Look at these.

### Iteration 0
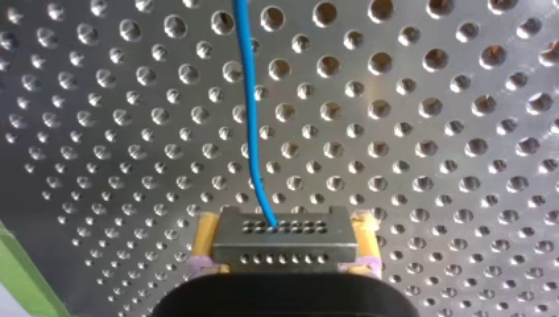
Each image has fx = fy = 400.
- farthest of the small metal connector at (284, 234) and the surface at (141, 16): surface at (141, 16)
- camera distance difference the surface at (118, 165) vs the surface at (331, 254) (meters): 0.100
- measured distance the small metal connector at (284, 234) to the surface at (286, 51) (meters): 0.078

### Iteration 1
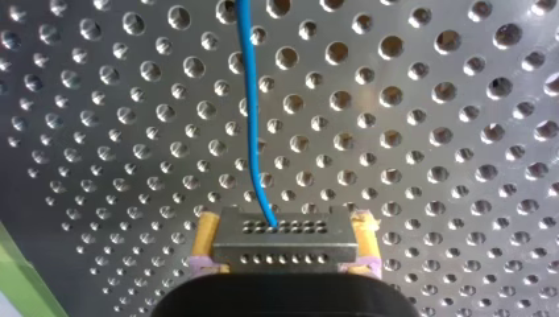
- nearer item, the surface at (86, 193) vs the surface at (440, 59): surface at (440, 59)
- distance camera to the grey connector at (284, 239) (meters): 0.116

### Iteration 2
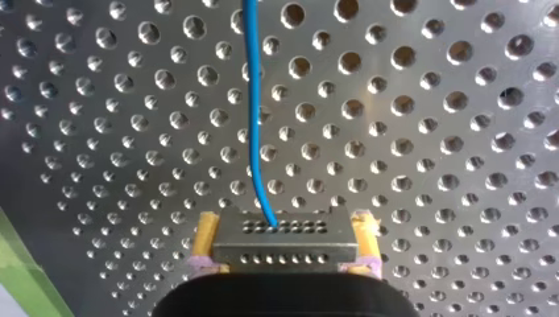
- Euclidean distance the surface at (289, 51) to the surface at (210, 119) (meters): 0.049
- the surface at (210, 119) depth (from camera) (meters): 0.181
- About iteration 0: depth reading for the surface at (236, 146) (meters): 0.190
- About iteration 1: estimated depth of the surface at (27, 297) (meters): 0.295
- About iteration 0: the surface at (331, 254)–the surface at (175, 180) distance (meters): 0.122
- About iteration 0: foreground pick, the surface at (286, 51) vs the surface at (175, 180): surface at (286, 51)
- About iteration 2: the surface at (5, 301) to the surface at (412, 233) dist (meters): 0.308
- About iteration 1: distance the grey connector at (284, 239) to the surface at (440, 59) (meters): 0.092
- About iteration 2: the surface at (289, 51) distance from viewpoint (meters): 0.157
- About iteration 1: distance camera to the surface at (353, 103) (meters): 0.165
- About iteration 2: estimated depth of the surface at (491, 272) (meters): 0.208
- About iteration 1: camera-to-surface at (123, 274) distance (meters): 0.260
